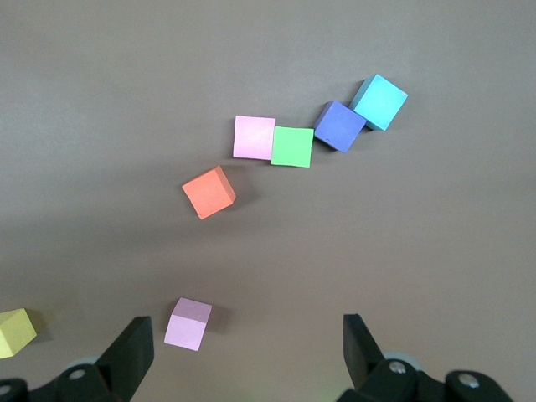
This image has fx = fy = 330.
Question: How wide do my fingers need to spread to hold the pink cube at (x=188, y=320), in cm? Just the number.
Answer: 6.3

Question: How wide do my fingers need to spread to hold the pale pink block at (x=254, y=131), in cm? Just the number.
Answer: 5.7

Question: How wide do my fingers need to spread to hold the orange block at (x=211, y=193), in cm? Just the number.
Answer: 6.6

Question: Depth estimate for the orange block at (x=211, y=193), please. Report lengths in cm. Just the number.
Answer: 50.8

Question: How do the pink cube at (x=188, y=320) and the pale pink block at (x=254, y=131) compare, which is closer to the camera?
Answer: pale pink block

